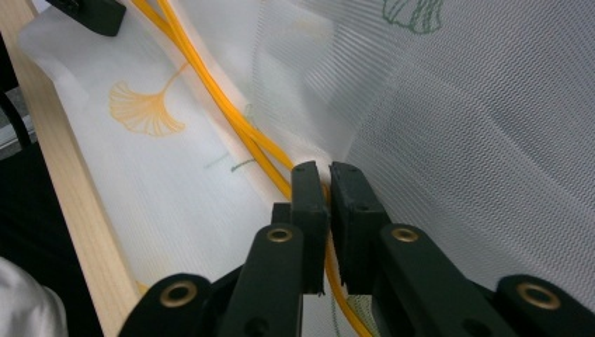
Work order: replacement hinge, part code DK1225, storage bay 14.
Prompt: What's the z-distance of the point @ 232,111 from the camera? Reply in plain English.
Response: About 6.6 in.

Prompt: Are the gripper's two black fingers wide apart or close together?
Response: Close together

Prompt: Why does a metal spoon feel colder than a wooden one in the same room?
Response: Metal conducts heat away from your hand faster than wood does.

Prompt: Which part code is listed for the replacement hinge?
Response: The part code listed for the replacement hinge is DK1225.

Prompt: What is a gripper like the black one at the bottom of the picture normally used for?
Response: It is used to grasp, hold and move objects.

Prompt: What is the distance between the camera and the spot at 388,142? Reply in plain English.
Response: I'd say 4.0 in.

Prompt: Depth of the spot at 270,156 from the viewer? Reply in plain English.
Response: Maybe 5.9 in.

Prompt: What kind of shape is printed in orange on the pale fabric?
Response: A fan-shaped ginkgo leaf

